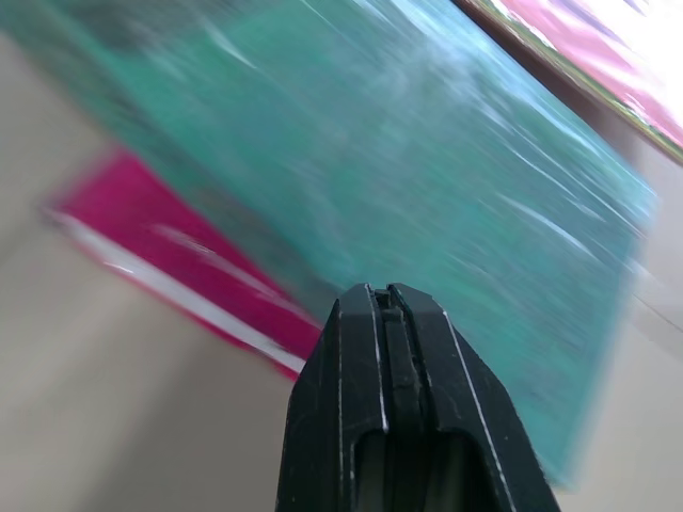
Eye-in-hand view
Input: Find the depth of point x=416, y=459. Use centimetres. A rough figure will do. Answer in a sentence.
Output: The depth of point x=416, y=459 is 6 cm.
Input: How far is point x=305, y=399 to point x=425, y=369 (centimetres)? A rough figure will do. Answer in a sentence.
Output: The real-world distance between point x=305, y=399 and point x=425, y=369 is approximately 2 cm.
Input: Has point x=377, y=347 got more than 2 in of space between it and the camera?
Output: Yes
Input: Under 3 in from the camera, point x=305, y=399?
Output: Yes
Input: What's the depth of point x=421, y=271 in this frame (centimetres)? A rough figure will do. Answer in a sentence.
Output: In camera coordinates, point x=421, y=271 has a depth of 12 cm.
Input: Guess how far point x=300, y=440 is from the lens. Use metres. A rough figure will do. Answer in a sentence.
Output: Point x=300, y=440 has a depth from the camera of 0.06 m.
